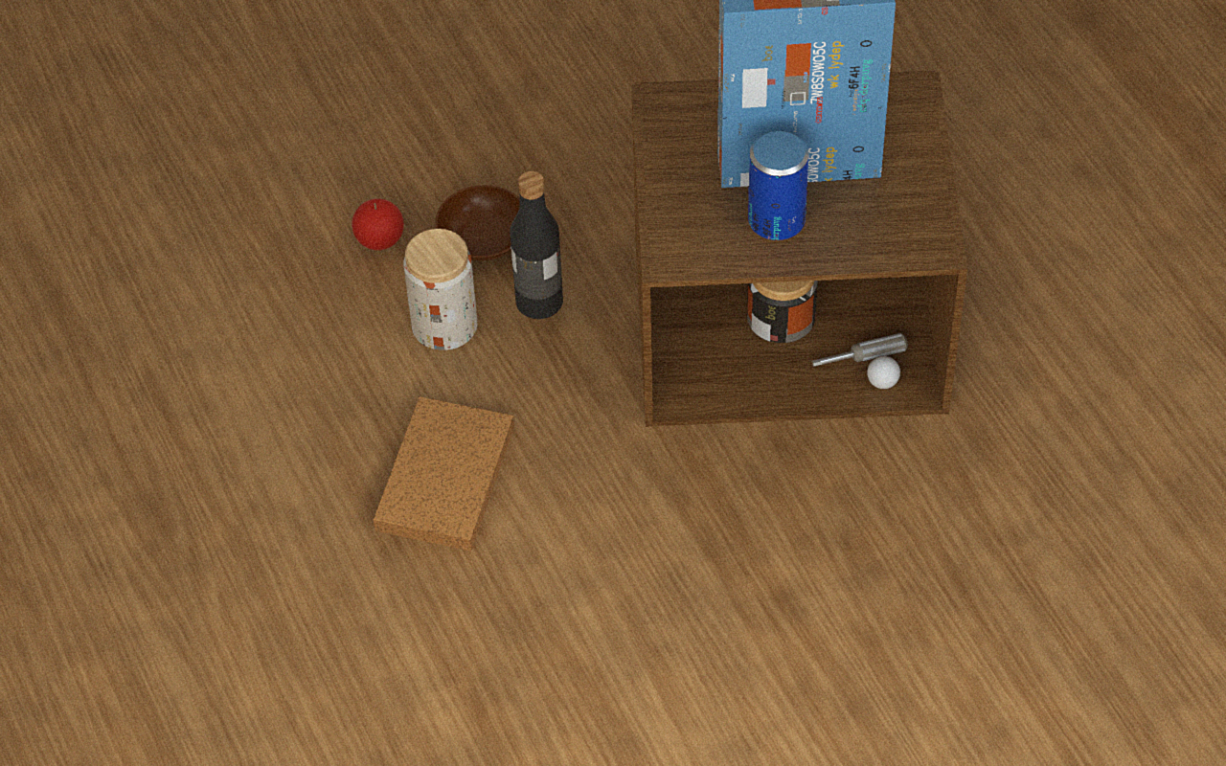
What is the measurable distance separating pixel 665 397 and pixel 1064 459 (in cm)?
48.7

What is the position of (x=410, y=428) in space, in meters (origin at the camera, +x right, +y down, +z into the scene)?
(-0.244, 0.055, 3.375)

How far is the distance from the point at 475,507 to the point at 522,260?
0.321m

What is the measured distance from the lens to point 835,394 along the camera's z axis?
134.32 inches

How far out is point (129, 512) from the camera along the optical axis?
334.2 cm

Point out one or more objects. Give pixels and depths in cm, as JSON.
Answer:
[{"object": "box", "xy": [444, 473], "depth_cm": 333.5}, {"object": "ball", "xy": [883, 372], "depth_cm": 338.5}]

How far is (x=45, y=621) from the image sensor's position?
10.676 feet

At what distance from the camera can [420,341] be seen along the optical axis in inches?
136.81

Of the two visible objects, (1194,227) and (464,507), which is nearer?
(464,507)

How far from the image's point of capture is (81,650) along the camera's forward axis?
10.597 ft

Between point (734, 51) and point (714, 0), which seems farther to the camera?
point (714, 0)

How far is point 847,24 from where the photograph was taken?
3.048 m

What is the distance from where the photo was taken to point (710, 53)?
3.764 metres

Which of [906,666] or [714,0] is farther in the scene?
[714,0]

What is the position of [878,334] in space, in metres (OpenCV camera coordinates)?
(0.329, -0.060, 3.464)

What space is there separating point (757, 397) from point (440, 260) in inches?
16.53

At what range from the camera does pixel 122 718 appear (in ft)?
10.417

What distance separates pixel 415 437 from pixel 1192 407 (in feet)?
3.096
